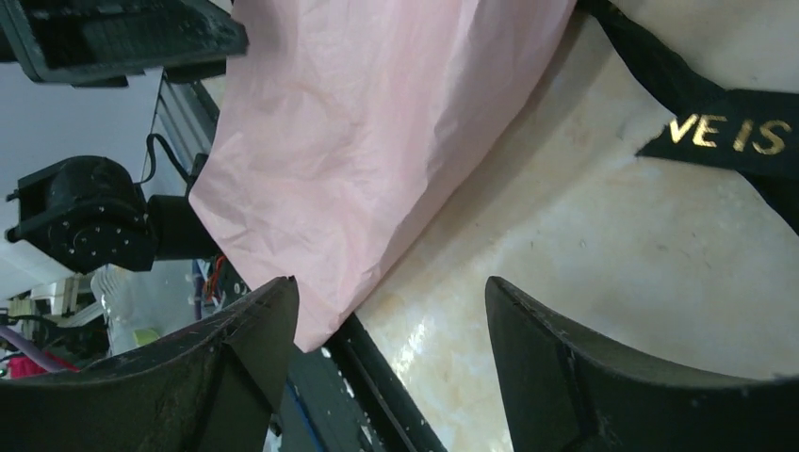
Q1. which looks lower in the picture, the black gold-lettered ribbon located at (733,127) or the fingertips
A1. the fingertips

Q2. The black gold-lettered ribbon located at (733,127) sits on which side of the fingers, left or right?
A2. right

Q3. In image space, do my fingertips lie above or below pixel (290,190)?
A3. below

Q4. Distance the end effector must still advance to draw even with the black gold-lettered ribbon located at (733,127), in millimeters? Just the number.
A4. 27

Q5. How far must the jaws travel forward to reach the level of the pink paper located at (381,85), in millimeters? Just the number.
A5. 83

